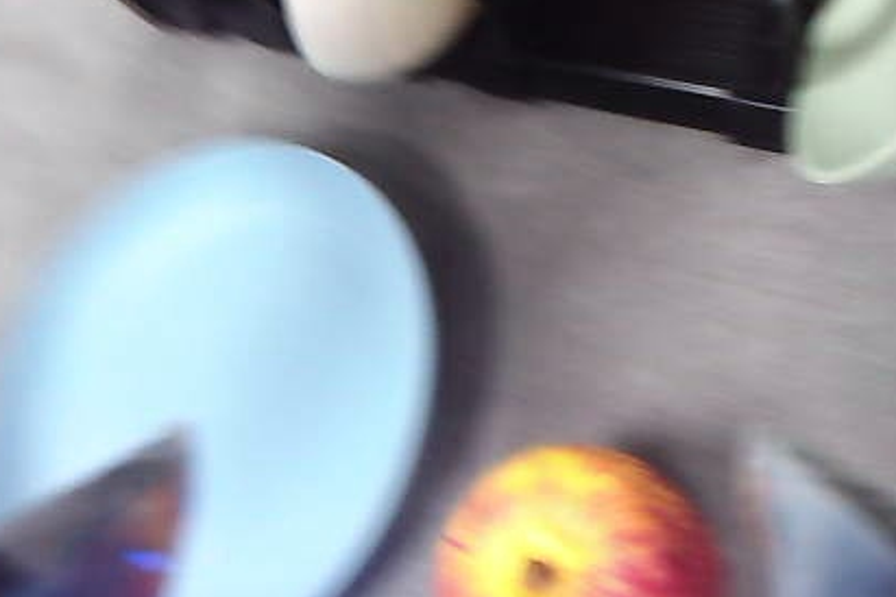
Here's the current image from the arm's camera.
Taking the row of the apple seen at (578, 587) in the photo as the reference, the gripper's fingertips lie above it.
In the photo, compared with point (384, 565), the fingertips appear higher.
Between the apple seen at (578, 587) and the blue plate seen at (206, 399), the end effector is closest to the apple.
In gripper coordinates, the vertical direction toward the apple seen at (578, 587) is down.
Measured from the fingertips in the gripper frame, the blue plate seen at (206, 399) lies 10.3 cm to the left, 11.3 cm down and 21.9 cm forward.
